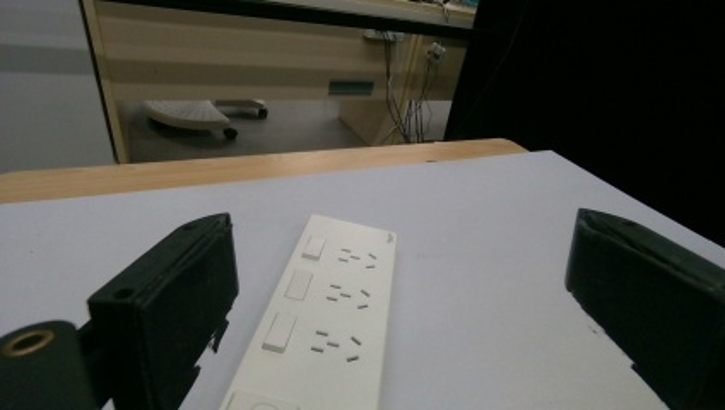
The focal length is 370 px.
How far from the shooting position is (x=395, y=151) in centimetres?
61.3

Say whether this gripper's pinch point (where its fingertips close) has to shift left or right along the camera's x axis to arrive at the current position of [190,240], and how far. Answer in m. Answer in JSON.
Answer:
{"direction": "left", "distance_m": 0.047}

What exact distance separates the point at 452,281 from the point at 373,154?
0.290m

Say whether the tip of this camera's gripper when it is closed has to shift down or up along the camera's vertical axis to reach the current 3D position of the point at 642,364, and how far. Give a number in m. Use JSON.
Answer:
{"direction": "down", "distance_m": 0.025}

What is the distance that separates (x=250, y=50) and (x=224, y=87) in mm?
171

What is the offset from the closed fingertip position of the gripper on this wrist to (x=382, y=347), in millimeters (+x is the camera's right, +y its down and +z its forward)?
(3, 89, 133)

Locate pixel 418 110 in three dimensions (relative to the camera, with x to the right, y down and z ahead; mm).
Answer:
(284, -470, 1848)

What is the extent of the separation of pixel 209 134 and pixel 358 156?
4.920 feet

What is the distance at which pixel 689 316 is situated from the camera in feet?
0.207

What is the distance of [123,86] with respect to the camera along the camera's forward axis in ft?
4.001

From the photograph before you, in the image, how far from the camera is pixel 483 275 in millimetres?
360

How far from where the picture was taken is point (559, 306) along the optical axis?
0.343 metres

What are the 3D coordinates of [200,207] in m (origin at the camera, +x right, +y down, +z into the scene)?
(-0.160, 0.003, 0.369)

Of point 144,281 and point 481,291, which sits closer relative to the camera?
point 144,281

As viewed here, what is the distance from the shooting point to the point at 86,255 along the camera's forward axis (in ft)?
0.960

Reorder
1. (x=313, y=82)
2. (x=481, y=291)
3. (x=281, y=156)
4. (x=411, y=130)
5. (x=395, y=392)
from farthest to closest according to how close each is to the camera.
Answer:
(x=411, y=130)
(x=313, y=82)
(x=281, y=156)
(x=481, y=291)
(x=395, y=392)

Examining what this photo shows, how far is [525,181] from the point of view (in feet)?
1.830

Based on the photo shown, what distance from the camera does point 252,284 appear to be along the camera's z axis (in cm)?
30.0

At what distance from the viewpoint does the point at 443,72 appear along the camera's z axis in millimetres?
1777

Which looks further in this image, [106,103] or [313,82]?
[313,82]

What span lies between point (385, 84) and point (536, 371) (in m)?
1.560

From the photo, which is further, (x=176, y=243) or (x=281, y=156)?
(x=281, y=156)

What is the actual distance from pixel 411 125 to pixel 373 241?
1636 mm

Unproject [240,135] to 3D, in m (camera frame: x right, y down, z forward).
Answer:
(-0.618, -0.350, 1.889)

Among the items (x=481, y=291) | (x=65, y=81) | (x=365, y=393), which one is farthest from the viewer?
(x=65, y=81)

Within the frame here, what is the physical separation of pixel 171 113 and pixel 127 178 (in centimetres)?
148.4

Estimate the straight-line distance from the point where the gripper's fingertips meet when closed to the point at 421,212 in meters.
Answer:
0.327
